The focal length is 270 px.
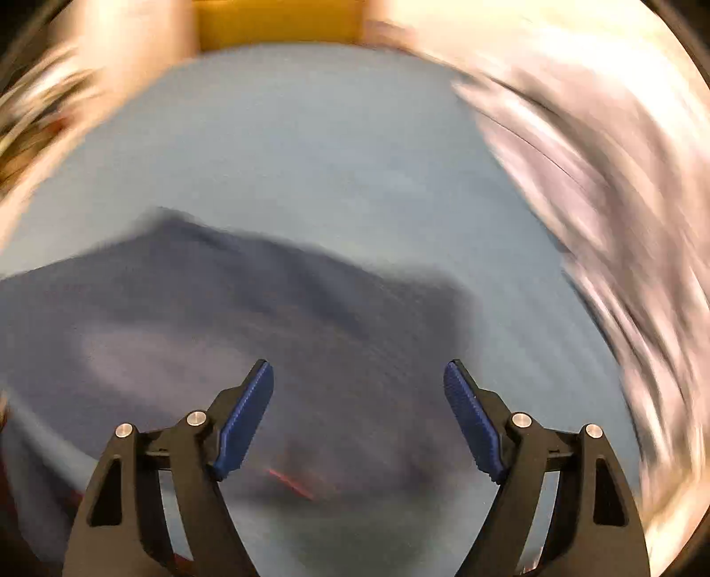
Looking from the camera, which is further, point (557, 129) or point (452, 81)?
point (452, 81)

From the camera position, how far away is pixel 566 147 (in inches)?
13.51

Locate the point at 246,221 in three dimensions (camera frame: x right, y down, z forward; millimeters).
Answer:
(-141, -90, 314)

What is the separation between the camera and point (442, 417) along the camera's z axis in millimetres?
200

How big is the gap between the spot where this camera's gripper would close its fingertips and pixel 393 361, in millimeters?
95

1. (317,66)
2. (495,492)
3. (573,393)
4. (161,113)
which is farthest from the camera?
(317,66)

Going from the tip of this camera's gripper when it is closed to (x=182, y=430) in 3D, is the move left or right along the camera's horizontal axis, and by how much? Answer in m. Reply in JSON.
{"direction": "left", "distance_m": 0.059}

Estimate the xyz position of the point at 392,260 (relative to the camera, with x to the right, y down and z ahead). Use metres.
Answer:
(0.039, -0.038, 0.307)

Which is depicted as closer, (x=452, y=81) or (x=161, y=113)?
(x=161, y=113)

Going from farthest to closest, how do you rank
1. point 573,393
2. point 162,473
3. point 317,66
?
point 317,66 > point 573,393 > point 162,473

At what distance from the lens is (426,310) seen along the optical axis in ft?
0.89

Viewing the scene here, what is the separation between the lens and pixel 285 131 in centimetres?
43.1

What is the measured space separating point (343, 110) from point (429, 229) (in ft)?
1.22

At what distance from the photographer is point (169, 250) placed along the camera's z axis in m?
0.26

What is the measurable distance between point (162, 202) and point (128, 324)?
211 mm

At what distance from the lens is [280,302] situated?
0.23m

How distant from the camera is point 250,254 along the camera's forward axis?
0.886 feet

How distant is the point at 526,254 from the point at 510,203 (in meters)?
0.12

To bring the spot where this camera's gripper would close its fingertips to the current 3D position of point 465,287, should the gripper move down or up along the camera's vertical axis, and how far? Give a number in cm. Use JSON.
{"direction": "up", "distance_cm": 4.3}

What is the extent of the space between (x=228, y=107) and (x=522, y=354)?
0.75 meters

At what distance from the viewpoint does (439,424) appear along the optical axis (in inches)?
7.75

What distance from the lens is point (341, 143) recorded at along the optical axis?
1.389 feet

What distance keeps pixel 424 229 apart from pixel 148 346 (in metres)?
0.35

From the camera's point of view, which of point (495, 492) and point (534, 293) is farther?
point (534, 293)

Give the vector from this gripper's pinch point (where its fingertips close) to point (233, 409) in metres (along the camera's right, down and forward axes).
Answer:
(-0.044, 0.004, -0.048)

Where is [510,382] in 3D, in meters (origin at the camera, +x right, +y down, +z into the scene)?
(0.171, 0.099, 0.256)

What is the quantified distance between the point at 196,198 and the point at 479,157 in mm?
525
